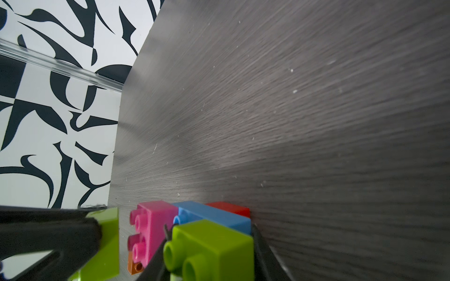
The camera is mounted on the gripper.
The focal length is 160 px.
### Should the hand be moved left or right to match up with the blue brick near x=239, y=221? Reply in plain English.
The blue brick near x=239, y=221 is positioned to the gripper's right.

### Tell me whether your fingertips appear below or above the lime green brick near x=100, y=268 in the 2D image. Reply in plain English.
In the 2D image, the fingertips are above the lime green brick near x=100, y=268.

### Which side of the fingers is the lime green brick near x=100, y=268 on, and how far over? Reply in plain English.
The lateral shift required before the jaws line up with the lime green brick near x=100, y=268 is 6.5 centimeters to the left.

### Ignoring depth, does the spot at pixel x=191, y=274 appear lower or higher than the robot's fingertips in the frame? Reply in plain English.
In the frame, the spot at pixel x=191, y=274 appears lower than the robot's fingertips.

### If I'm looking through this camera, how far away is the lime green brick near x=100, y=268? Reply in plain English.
The lime green brick near x=100, y=268 lies at roughly 8.6 centimeters from the camera.

